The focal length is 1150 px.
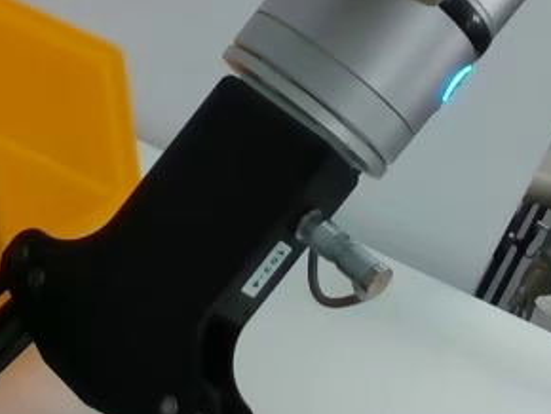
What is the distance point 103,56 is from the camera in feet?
1.659

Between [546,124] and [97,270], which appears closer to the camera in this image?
[97,270]

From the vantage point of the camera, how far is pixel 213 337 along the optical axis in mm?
289

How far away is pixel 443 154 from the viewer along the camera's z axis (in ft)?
2.629

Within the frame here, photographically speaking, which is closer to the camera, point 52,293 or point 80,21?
point 52,293

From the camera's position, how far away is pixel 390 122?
28.9cm

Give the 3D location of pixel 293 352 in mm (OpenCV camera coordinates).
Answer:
(9, 75, 592)

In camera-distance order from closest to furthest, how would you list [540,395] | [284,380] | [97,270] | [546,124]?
[97,270] → [284,380] → [540,395] → [546,124]

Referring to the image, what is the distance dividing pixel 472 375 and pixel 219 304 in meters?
0.404

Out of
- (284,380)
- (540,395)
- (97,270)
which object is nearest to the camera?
(97,270)

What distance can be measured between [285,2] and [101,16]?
0.551m

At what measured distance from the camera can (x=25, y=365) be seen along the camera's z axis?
470mm

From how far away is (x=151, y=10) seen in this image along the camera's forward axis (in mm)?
815

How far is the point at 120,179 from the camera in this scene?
51.3 cm

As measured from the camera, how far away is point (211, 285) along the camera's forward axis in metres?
0.285

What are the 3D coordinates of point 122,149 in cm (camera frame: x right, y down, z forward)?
(-6.8, -2.6, 51.3)

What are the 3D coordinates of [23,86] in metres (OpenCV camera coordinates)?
(-0.112, -0.054, 0.512)

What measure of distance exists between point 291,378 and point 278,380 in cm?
1.0

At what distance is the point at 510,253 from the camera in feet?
8.266

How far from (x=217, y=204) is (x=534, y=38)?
1.733 feet

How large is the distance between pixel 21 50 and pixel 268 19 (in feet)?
0.799

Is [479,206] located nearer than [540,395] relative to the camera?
No

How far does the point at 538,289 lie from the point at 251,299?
6.985 feet
